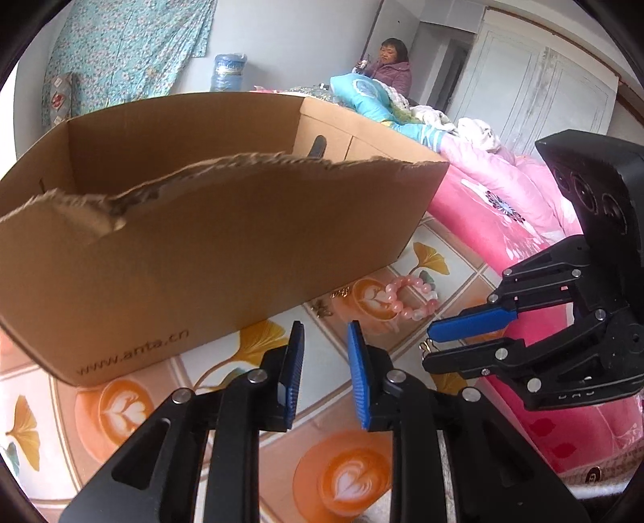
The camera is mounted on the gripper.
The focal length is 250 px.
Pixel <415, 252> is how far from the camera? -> About 255 millimetres
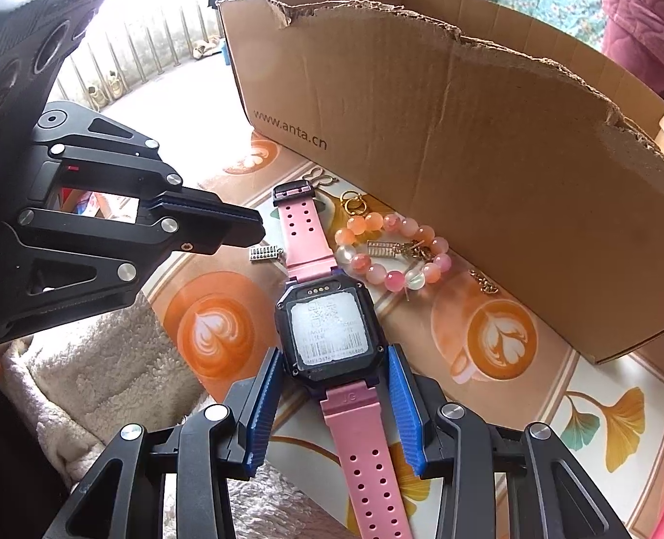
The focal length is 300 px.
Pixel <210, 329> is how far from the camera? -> About 166 millimetres
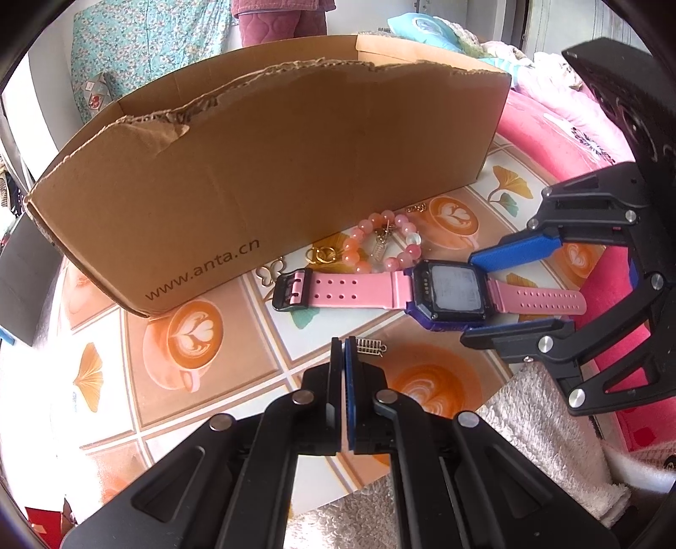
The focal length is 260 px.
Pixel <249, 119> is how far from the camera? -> About 83 millimetres
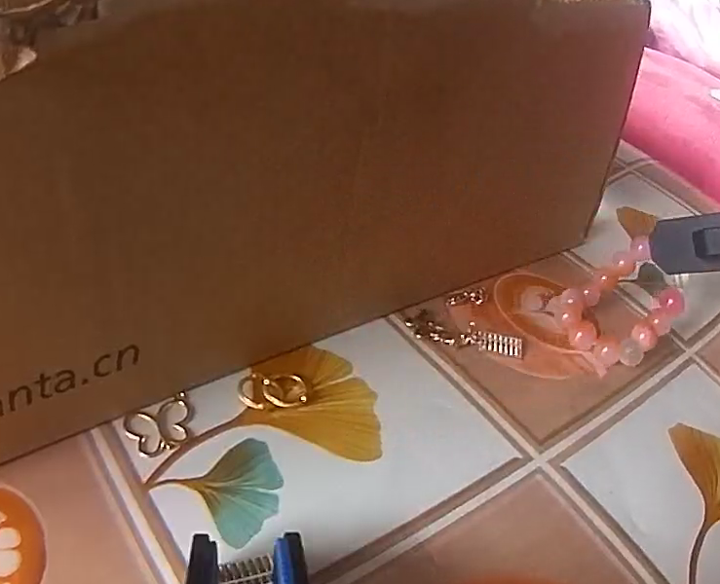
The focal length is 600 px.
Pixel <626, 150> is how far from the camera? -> About 345 millimetres
